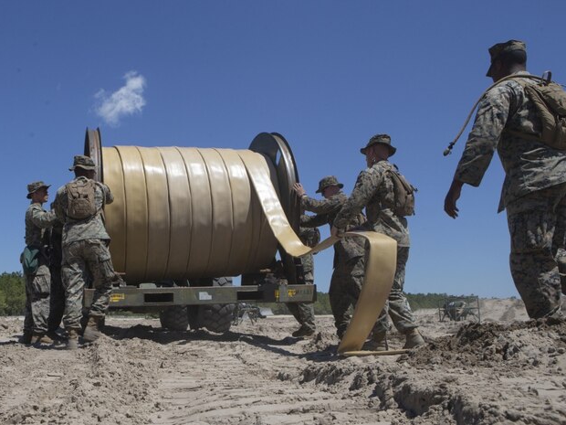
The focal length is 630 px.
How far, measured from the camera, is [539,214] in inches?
169

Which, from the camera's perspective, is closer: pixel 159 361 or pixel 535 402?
pixel 535 402

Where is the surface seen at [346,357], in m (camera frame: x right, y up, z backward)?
(0.51, -1.17, -5.07)

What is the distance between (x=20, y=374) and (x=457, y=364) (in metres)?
3.40

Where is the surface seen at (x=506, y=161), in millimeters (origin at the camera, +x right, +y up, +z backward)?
(1596, 366, -4522)

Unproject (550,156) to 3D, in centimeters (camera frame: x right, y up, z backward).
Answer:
(184, 38, -435)

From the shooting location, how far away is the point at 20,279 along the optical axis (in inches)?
1079

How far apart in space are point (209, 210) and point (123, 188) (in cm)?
104

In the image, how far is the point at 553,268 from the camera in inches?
168

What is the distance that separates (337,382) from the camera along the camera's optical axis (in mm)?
4054

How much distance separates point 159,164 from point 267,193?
4.48 feet

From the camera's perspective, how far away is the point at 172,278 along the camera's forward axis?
787cm

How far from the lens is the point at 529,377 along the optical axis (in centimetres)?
318

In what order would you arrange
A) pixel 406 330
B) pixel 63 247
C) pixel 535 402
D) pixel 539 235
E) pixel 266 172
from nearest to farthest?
pixel 535 402 < pixel 539 235 < pixel 406 330 < pixel 63 247 < pixel 266 172

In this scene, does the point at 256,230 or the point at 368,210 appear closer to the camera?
the point at 368,210

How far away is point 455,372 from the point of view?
3502mm

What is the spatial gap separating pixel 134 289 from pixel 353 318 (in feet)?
9.63

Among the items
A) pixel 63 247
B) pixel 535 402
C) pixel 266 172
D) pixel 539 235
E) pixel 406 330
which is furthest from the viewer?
pixel 266 172

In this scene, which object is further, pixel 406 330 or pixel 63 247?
pixel 63 247

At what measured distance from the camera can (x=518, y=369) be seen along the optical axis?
3.37m

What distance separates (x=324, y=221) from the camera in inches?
314

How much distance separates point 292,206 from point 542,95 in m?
3.92

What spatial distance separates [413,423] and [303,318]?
5567 millimetres
